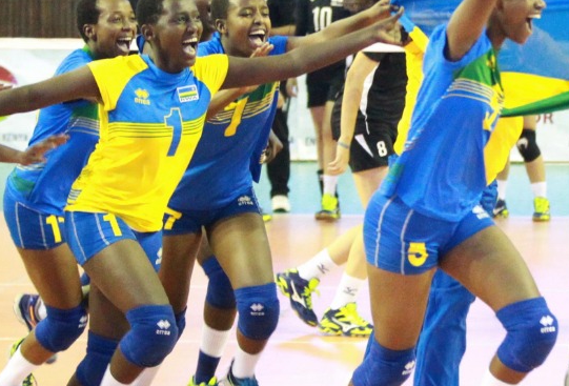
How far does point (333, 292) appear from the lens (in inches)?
392

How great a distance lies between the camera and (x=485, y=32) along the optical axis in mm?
5108

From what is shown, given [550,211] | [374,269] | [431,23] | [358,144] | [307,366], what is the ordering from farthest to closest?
[550,211], [358,144], [307,366], [431,23], [374,269]

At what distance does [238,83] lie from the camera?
5.76m

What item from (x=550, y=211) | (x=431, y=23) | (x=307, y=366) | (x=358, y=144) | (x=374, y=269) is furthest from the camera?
(x=550, y=211)

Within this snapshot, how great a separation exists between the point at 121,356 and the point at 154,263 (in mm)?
459

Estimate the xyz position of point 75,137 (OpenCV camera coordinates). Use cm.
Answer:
(-85, -23, 608)

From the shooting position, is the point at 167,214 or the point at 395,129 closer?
the point at 167,214

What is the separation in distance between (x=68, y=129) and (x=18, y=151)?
238 mm

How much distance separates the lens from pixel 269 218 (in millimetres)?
12872

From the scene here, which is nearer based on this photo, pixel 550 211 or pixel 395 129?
pixel 395 129

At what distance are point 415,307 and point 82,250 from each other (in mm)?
1249

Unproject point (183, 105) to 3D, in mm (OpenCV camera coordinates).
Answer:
(-372, -321, 5530)

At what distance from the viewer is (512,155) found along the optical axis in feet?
60.3

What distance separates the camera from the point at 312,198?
575 inches

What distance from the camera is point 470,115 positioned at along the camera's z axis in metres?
4.99

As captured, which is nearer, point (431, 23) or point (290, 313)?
point (431, 23)

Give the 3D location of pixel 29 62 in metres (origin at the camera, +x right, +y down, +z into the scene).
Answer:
(-2.93, -1.50, 17.30)

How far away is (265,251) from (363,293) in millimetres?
3386

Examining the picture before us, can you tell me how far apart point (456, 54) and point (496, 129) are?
3.95 ft

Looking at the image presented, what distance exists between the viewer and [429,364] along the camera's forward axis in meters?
5.93

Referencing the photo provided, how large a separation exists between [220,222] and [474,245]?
150cm

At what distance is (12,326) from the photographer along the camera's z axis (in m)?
8.66
